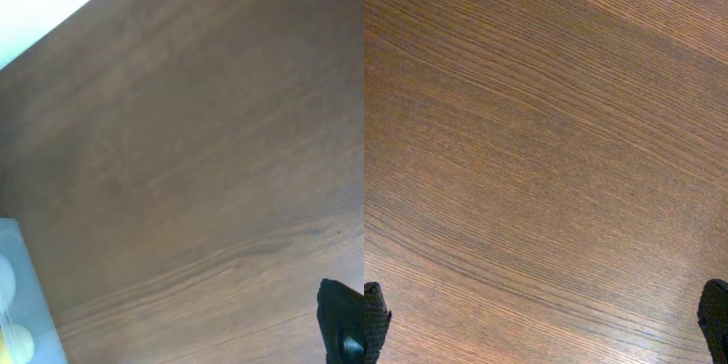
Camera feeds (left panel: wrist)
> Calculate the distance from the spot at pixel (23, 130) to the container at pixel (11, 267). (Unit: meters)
0.20m.
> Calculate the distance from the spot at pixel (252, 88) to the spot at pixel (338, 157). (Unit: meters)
0.12m.
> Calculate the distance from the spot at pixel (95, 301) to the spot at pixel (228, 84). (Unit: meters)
0.33m.
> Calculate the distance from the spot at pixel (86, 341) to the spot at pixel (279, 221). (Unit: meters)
0.29m.
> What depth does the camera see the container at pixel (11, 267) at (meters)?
0.42m.
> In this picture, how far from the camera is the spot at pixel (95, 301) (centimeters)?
43cm.
